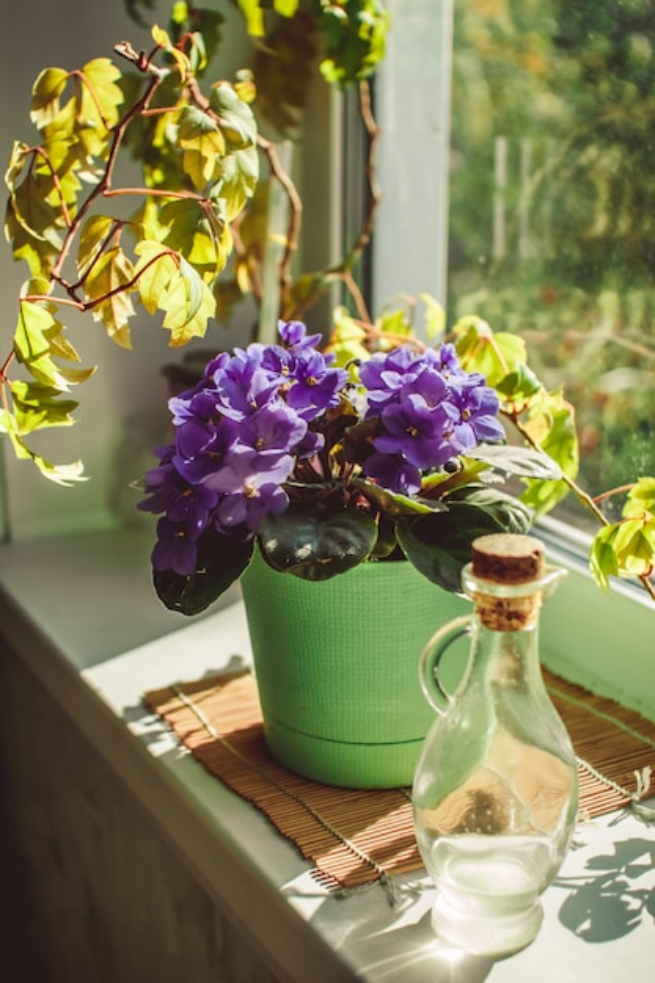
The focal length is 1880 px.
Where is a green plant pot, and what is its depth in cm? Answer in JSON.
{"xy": [344, 669], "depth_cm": 92.1}
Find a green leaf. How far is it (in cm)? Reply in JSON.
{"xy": [457, 534], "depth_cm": 87.9}
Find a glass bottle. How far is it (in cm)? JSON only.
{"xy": [495, 760], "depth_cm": 82.5}
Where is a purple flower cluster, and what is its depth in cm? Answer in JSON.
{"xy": [281, 432], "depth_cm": 86.6}
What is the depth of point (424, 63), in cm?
121.7
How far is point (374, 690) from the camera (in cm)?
92.5
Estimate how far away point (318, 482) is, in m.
0.922
